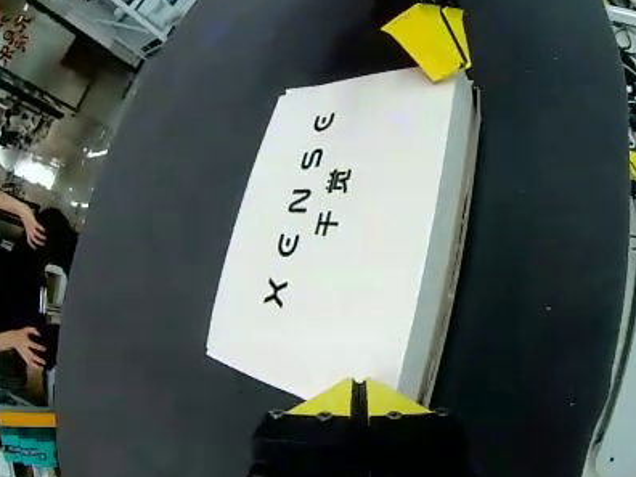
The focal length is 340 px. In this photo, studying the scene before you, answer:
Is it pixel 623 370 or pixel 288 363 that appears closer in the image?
pixel 288 363

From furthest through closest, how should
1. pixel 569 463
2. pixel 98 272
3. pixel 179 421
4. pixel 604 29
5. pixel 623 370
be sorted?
pixel 623 370, pixel 98 272, pixel 179 421, pixel 604 29, pixel 569 463

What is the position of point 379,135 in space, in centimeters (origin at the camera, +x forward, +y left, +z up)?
(17.2, -3.2, 5.5)

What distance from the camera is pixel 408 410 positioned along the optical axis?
0.09 m

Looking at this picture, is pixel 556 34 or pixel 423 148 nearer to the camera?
pixel 423 148

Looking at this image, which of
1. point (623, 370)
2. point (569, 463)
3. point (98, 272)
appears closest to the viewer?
point (569, 463)

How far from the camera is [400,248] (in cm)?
13.4

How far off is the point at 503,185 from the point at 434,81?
0.07m

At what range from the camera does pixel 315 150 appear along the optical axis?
7.30 inches

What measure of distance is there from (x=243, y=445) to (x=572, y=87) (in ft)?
1.17

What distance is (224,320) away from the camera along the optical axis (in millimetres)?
202

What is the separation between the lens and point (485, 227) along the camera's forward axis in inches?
7.12

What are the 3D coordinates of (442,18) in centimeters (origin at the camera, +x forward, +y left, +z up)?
(13.0, -5.5, 10.7)

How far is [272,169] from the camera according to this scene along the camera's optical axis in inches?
8.53

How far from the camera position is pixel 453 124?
157 mm

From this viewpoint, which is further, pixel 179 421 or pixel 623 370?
pixel 623 370

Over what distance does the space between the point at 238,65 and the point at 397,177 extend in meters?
0.30

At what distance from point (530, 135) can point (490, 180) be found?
44 mm

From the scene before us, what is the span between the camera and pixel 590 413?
12.1 cm

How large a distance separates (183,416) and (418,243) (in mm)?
258

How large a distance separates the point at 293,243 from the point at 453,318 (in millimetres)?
98

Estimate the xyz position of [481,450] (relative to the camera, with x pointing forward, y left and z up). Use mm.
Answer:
(145, -87, -118)

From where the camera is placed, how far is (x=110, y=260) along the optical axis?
0.39 m
